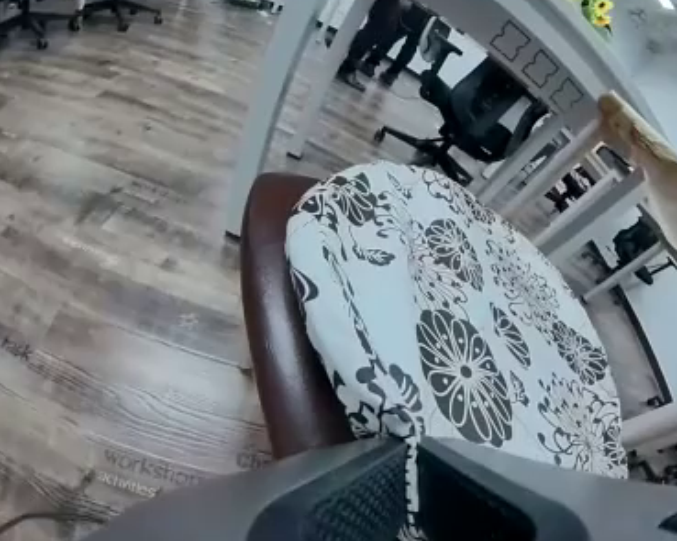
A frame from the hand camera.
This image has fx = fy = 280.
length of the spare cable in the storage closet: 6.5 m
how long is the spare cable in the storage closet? 6.5 m
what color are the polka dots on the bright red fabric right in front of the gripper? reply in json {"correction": "the fabric isn't red with polka dots, it's white with a dark floral print", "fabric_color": "white", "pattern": "dark flowers"}
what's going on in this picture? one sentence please a gripper is close to a round brown seat draped with floral printed fabric, in an office with a wood-look floor, desks, rolling chairs and someone's legs in the background.
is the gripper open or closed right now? it looks closed or nearly closed, with just a narrow gap between the fingers.
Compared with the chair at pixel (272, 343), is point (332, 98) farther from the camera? Yes.
